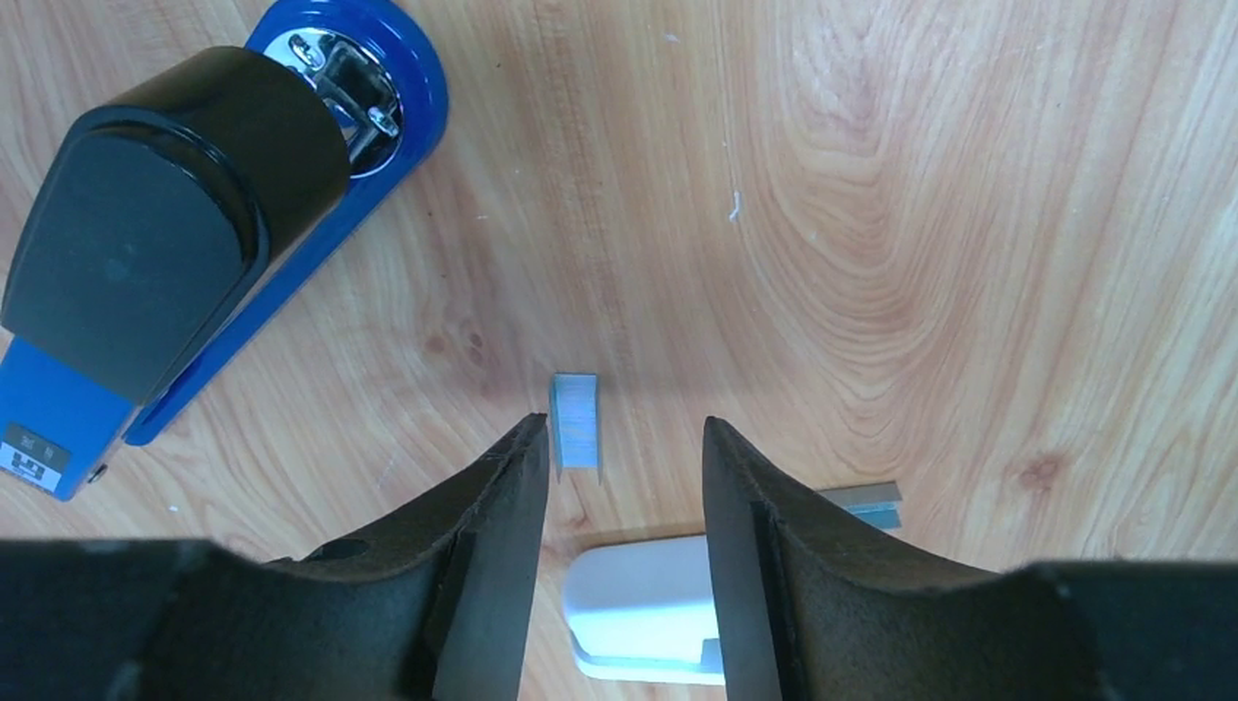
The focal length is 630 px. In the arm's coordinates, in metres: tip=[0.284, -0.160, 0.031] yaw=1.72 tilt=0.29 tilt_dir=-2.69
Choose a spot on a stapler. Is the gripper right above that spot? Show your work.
Stapler: pixel (225, 171)
Spot straight below the gripper: (633, 369)
Gap right in the image ≈ -0.049 m
Gap up in the image ≈ 0.072 m
Image right, in the arm's axes = (cos(yaw), sin(yaw)) = (cos(1.72), sin(1.72)) = (-0.149, 0.989)
Image up, in the arm's axes = (-sin(yaw), cos(yaw)) = (-0.989, -0.149)
Move = gap right · image right + gap up · image up = -0.049 · (-0.149, 0.989) + 0.072 · (-0.989, -0.149) = (-0.064, -0.059) m
Target = tip + move = (0.284, -0.160) + (-0.064, -0.059) = (0.220, -0.219) m
Distance to move = √((-0.064)² + (-0.059)²) = 0.087 m
Lined up (within 0.02 m)? 0.087 ≥ 0.02, so no
